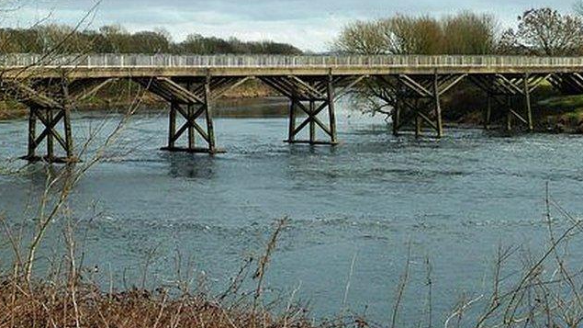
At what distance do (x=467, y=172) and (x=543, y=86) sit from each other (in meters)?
34.5

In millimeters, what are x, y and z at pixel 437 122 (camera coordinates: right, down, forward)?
(5937, -1686, 40652)

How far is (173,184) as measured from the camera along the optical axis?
962 inches

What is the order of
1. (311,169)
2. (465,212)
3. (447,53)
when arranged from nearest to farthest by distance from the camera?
(465,212)
(311,169)
(447,53)

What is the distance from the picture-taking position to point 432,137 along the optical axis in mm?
40697

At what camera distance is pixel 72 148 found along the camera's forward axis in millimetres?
27814

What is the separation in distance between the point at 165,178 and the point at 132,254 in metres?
10.7

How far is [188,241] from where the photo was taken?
53.0 feet

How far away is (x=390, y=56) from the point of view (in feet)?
141

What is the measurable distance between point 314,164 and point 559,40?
50082 millimetres

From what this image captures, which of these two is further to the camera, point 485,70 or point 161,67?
point 485,70

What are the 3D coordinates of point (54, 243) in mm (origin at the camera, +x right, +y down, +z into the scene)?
(-3456, 1166, 14449)

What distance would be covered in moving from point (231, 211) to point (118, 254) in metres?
5.06

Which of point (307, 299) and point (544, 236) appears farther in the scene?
point (544, 236)

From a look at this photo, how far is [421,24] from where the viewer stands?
7243cm

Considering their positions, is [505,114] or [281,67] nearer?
[281,67]

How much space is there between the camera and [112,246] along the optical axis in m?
15.6

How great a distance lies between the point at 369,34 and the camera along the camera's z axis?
232 feet

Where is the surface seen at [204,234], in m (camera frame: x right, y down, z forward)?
(-1.48, 1.19, 16.82)

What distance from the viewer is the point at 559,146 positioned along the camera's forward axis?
35.1 m

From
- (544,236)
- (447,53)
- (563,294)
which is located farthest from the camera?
(447,53)

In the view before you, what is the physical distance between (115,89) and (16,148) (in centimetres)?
378

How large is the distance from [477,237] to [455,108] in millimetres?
39720
